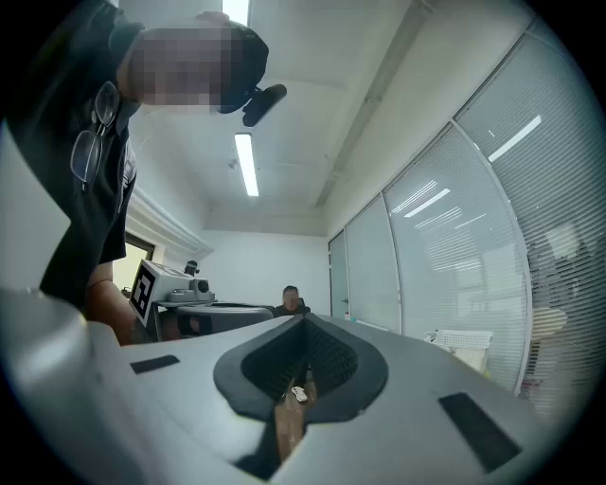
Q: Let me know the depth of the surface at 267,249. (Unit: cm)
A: 317.0 centimetres.
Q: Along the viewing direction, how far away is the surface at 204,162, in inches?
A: I'd say 85.8 inches.
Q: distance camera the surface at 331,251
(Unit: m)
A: I'd estimate 3.198 metres.
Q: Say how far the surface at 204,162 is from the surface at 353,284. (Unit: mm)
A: About 3433 millimetres.
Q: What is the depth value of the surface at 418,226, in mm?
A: Its depth is about 1094 millimetres.
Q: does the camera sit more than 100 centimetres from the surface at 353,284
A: yes
